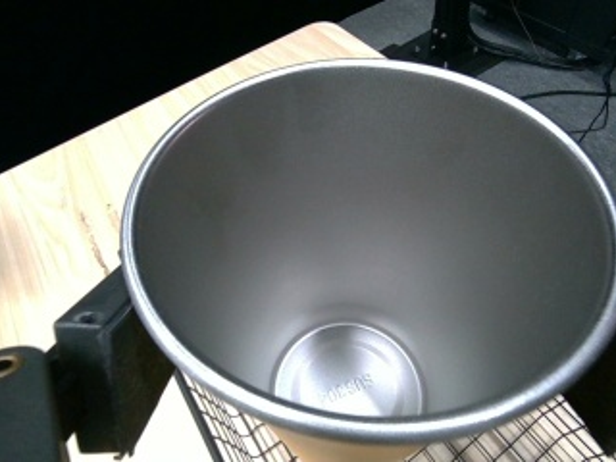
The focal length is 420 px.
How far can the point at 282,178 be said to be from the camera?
103 mm

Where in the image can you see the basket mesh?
[518,437]

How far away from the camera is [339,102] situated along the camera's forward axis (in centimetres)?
9.4

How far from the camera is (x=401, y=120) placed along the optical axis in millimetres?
95

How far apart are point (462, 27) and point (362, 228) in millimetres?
1432

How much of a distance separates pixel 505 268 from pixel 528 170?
0.022m

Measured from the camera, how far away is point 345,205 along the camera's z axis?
0.115 metres

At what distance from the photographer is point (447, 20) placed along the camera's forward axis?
128.0 cm

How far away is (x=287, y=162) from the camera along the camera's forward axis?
0.327ft

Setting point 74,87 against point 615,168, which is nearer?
point 74,87

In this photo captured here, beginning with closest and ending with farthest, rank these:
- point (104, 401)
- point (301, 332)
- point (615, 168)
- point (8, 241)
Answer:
point (104, 401)
point (301, 332)
point (8, 241)
point (615, 168)

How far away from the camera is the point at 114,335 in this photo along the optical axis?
2.53 inches

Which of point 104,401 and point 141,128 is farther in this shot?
point 141,128

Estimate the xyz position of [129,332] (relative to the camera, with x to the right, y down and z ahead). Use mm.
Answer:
(-29, 17, 68)

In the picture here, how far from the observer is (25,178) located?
1.332ft

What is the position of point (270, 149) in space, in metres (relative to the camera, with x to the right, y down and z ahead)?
(-0.009, -0.019, 0.097)

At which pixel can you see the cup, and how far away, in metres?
(374,251), 0.126 metres

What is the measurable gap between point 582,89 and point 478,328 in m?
1.508

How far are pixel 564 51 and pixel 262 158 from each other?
1600 mm
